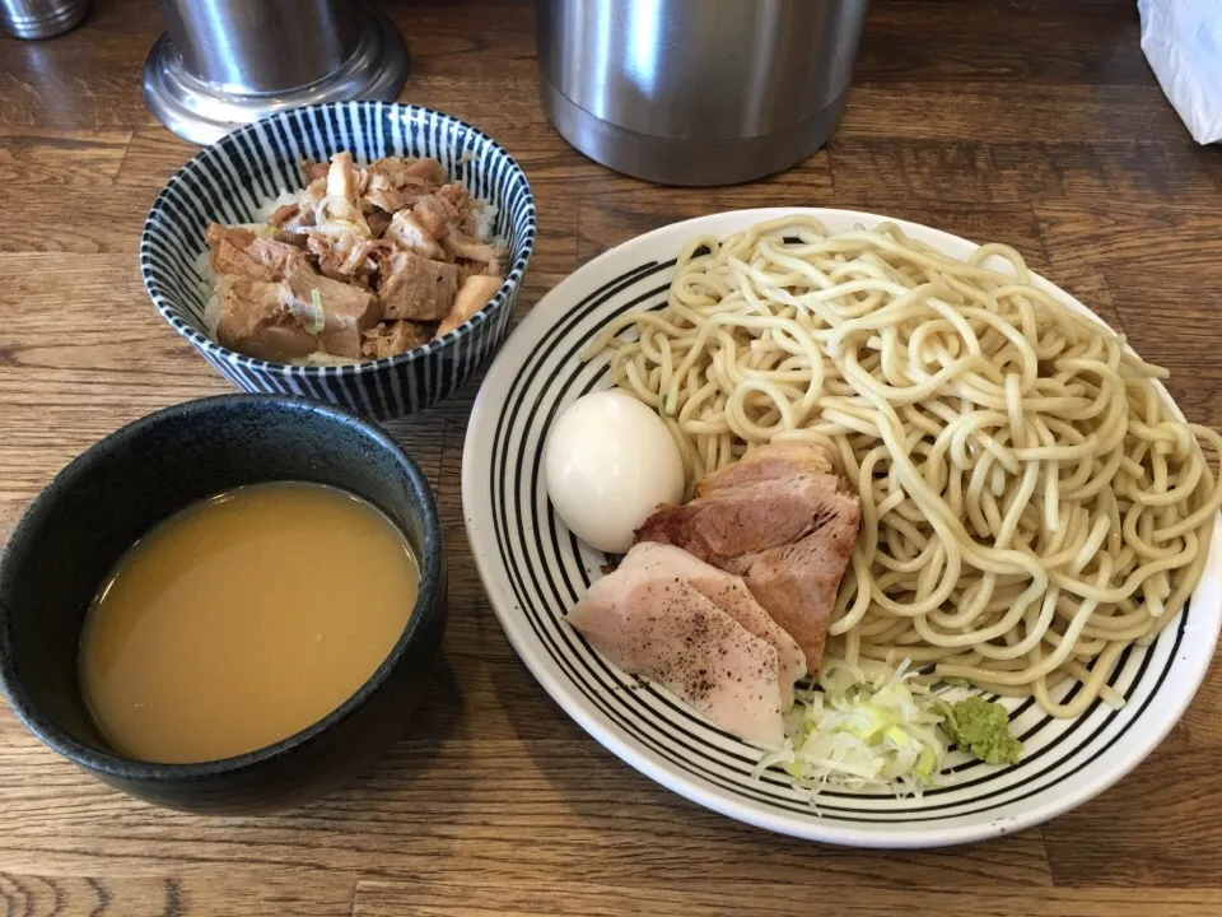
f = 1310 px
From this photo, how wide is the blue and white patterned bowl at (281, 171) in cm? 13.3
From this photo, how wide is the peeled white egg at (610, 468) in cm? 4.3
How far does the shredded leek garnish at (862, 731) lie from the point of view of this shot in cm? 37.3
Now determine: the peeled white egg at (610, 468) or the blue and white patterned bowl at (281, 171), which is farther from the camera? blue and white patterned bowl
How big is the golden broth at (243, 620) along its longest side in cm? 9.5
Depth of the golden broth at (243, 620) from the viewer in cm? 35.3
